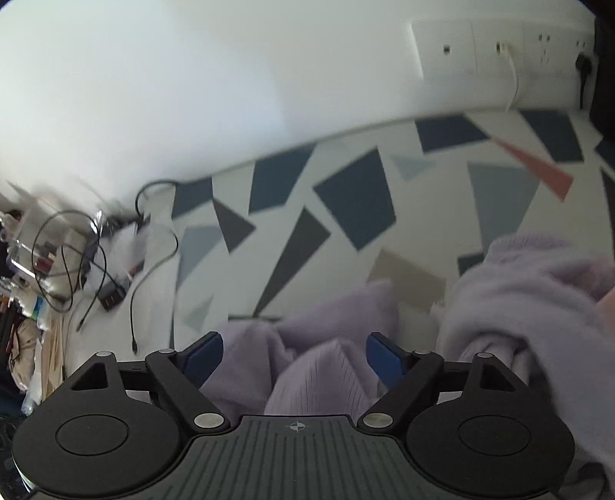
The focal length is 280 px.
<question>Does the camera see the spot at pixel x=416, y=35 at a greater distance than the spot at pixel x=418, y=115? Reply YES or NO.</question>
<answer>NO</answer>
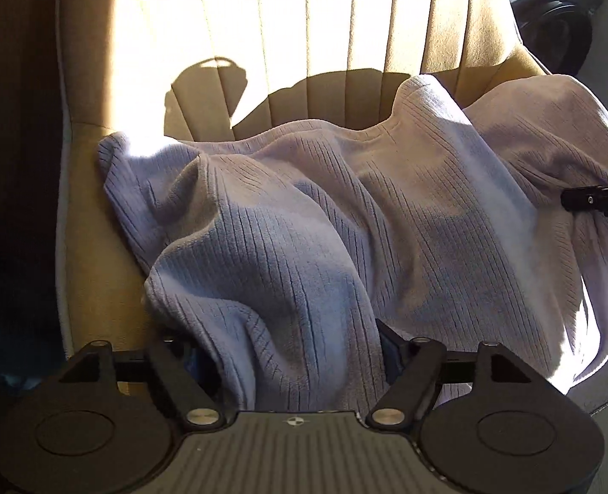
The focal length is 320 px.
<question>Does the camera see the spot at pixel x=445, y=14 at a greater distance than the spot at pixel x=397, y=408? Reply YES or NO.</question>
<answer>YES</answer>
